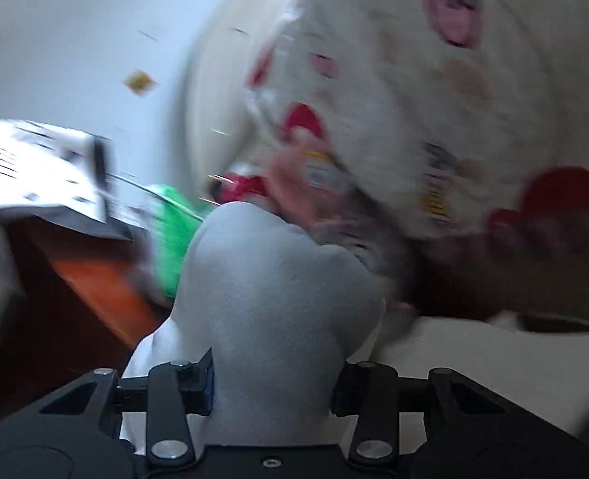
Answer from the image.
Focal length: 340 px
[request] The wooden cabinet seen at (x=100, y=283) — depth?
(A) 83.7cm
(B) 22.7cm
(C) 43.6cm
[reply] (C) 43.6cm
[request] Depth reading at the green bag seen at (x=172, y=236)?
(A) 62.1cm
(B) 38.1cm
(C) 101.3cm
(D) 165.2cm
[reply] (A) 62.1cm
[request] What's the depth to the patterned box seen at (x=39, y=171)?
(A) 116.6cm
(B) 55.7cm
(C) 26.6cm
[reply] (C) 26.6cm
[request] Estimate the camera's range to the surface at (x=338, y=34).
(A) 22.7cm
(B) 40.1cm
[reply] (B) 40.1cm
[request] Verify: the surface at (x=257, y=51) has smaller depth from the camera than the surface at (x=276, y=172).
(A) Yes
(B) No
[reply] (B) No
